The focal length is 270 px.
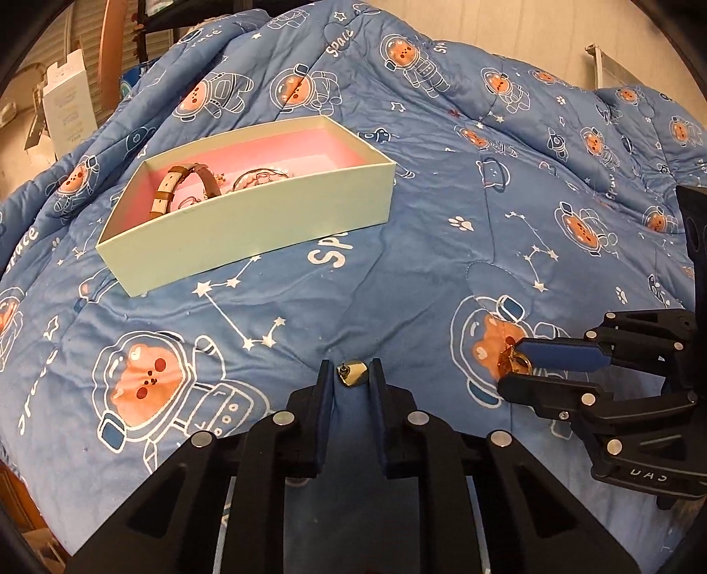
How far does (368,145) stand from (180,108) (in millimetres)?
288

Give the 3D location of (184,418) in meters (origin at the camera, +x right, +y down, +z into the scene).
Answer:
(-0.075, 0.054, 0.095)

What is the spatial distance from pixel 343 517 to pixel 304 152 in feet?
1.021

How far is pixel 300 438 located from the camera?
0.243 feet

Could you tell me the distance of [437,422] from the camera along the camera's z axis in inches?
2.97

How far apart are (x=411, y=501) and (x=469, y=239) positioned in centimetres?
18.2

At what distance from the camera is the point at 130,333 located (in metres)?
0.119

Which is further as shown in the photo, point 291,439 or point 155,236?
point 155,236

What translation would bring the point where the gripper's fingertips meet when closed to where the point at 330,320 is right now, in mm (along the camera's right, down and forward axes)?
(-11, -23, 6)

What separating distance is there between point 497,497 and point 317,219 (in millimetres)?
168

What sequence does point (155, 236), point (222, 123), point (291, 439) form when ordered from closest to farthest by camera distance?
point (291, 439) → point (155, 236) → point (222, 123)

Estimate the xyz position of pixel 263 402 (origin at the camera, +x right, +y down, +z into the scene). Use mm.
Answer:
(-39, 45, 106)

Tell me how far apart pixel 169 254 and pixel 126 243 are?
0.030m

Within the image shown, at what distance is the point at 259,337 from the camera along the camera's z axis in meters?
0.127

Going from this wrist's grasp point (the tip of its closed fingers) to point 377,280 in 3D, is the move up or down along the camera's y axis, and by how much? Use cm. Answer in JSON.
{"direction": "up", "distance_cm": 4.5}

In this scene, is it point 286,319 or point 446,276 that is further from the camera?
point 446,276

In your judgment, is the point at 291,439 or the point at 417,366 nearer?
the point at 291,439

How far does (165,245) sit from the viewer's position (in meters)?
0.129

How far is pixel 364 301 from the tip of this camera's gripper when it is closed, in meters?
0.037

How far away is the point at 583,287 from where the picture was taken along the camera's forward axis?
0.564 feet

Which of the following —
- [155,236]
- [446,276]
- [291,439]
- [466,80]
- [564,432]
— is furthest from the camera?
[466,80]

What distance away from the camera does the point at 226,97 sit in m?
0.259

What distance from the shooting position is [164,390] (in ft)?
0.334

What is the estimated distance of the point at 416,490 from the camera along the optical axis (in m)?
0.086

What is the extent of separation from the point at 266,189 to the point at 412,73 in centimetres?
39.3

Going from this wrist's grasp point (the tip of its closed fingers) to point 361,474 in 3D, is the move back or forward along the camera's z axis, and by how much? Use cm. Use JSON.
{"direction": "back", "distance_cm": 4.0}

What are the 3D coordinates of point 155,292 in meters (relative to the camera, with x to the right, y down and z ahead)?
(-0.127, -0.003, 0.141)
